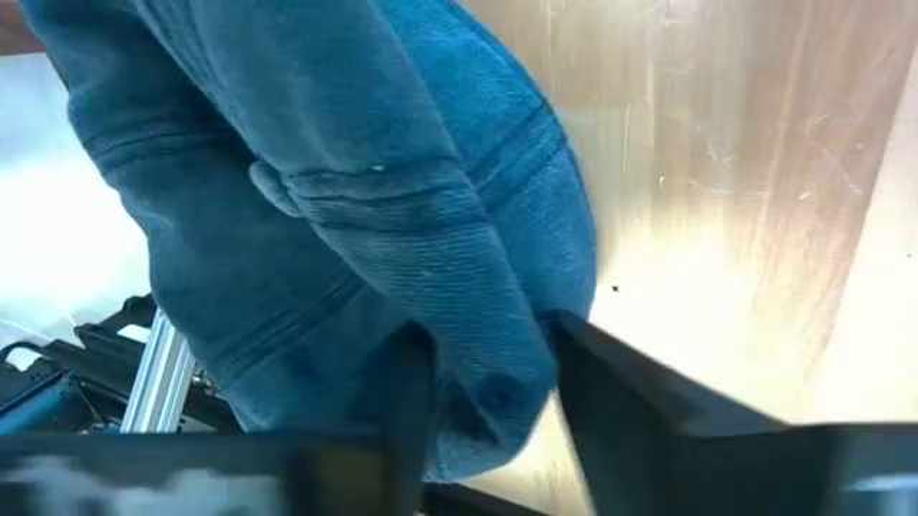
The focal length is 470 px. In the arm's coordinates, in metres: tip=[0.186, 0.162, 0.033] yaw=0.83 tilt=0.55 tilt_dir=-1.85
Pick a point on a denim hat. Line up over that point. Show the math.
Denim hat: at (488, 357)
Going straight down, the gripper lands at: (504, 339)
Gap right in the image: about 0.002 m
Gap up in the image: about 0.008 m (measured parallel to the ground, though from here the point appears below the landing spot)
Image right, in the arm's axes = (cos(yaw), sin(yaw)) = (cos(0.83), sin(0.83)) = (0.675, 0.738)
Image up, in the arm's axes = (-sin(yaw), cos(yaw)) = (-0.738, 0.675)
Move = gap right * image right + gap up * image up = 0.002 * (0.675, 0.738) + 0.008 * (-0.738, 0.675) = (-0.005, 0.007) m
Target = tip + move = (0.186, 0.162) + (-0.005, 0.007) = (0.181, 0.169) m
Length of the move = sqrt((-0.005)^2 + 0.007^2) = 0.009 m
Lined up already (within 0.02 m)? 0.009 < 0.02, so yes
